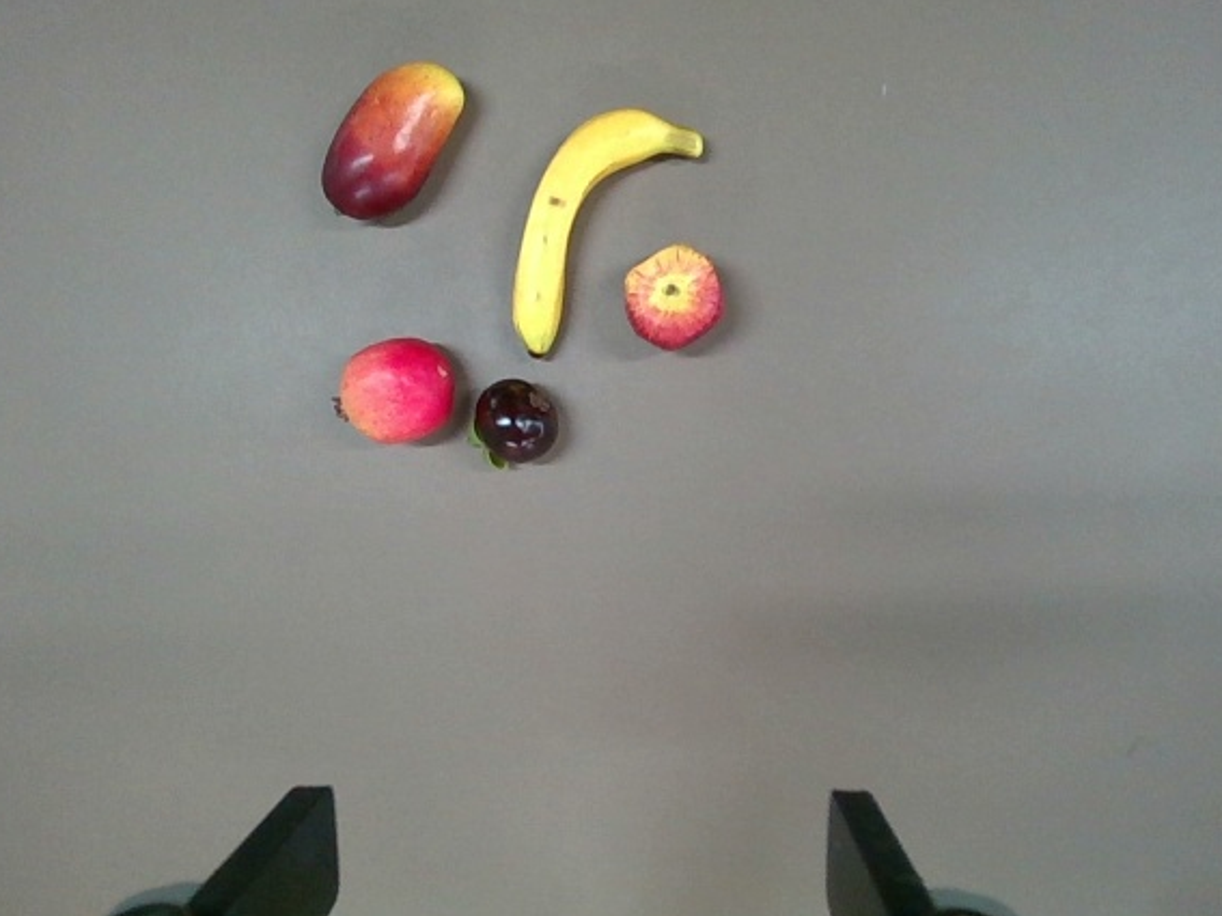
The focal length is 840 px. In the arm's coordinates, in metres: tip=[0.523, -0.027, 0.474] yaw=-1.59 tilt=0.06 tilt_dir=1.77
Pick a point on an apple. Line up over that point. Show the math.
Apple: at (675, 296)
Where the gripper would land: (660, 534)
Error right in the picture ≈ 0.016 m
Error up in the picture ≈ 0.168 m
Picture right, in the arm's axes = (cos(yaw), sin(yaw)) = (cos(-1.59), sin(-1.59)) = (-0.019, -1.000)
Picture up, in the arm's axes = (-sin(yaw), cos(yaw)) = (1.000, -0.019)
Move = error right × picture right + error up × picture up = 0.016 × (-0.019, -1.000) + 0.168 × (1.000, -0.019) = (0.168, -0.019) m
Target = tip + move = (0.523, -0.027) + (0.168, -0.019) = (0.691, -0.046) m
Distance to move = √(0.168² + (-0.019)²) = 0.169 m
Lined up before moving (within 0.02 m)? 0.169 ≥ 0.02, so no
